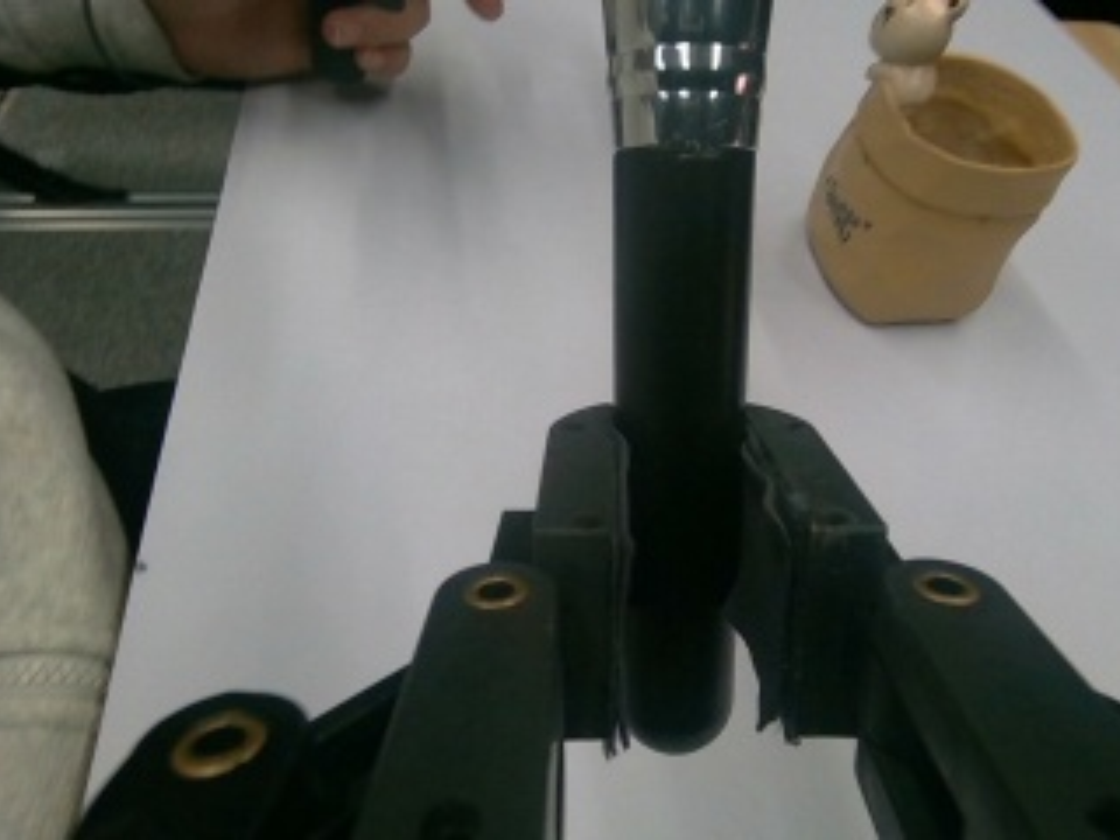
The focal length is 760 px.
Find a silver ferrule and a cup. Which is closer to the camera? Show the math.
Silver ferrule: pixel (687, 89), depth ≈ 7.4 cm
Cup: pixel (943, 169), depth ≈ 24.8 cm
Comparison: 7.4 < 24.8
Answer: silver ferrule
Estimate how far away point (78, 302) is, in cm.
107.4
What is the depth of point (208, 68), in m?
0.337
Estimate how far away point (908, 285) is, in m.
0.286
